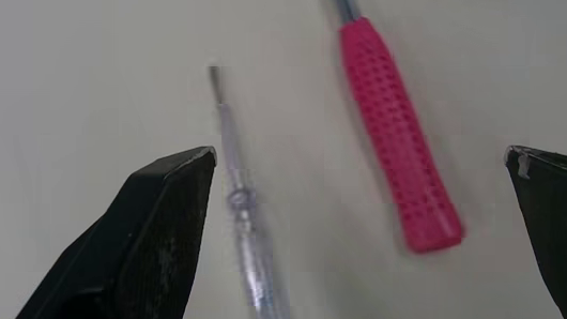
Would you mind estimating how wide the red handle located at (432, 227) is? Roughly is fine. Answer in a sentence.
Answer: The physical width of the red handle located at (432, 227) comes out to 2 cm.
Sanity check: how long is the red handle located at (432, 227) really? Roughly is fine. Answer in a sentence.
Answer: The overall length of the red handle located at (432, 227) works out to 10 cm.
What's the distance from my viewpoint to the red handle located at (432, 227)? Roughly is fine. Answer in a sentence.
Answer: The red handle located at (432, 227) appears at a camera distance of 16 cm.
